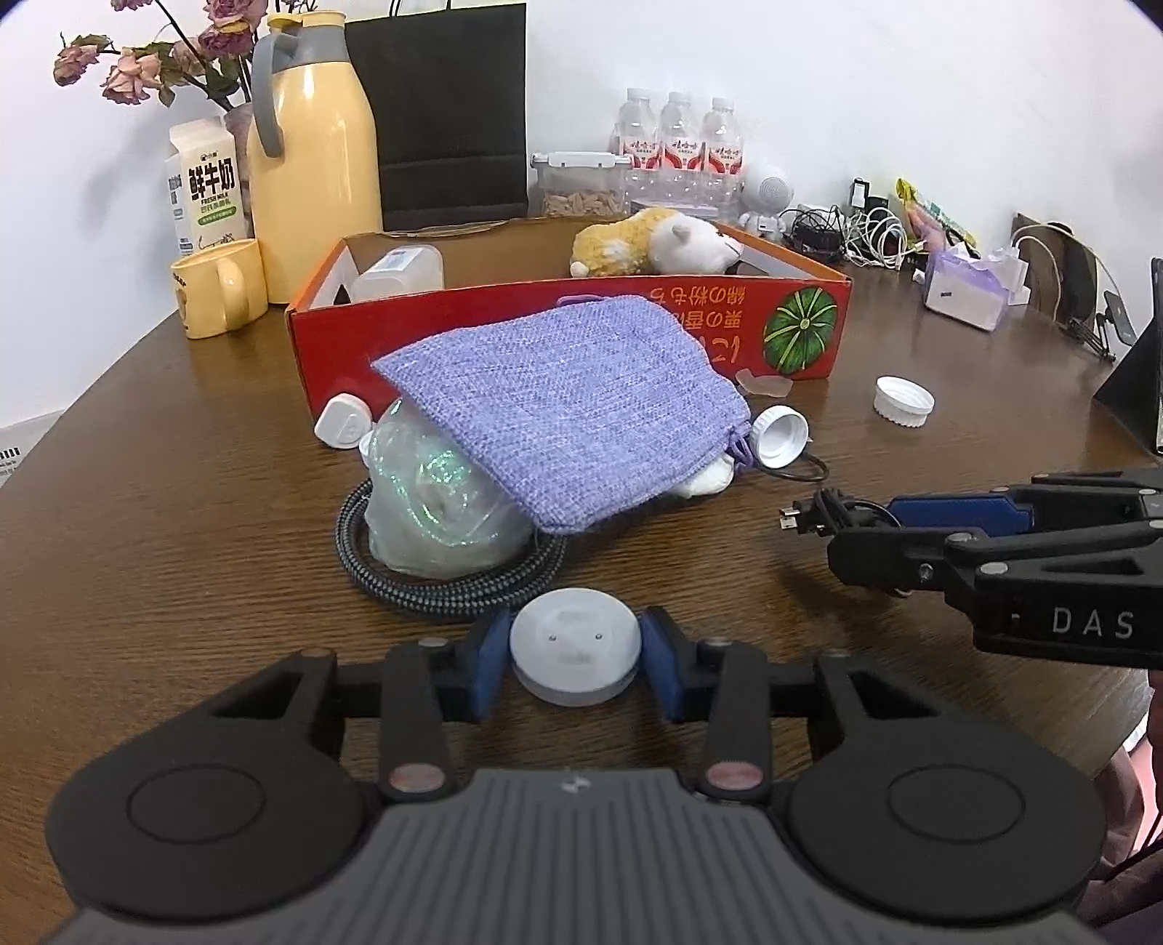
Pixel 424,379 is 69 millimeters above the table.
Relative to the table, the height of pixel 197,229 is 98 millimeters.
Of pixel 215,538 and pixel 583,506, pixel 583,506 is higher.
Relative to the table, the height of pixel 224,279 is 58 millimeters.
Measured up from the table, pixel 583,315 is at 64 millimeters.
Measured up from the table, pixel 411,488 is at 50 millimeters.
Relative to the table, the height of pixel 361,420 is 17 millimeters.
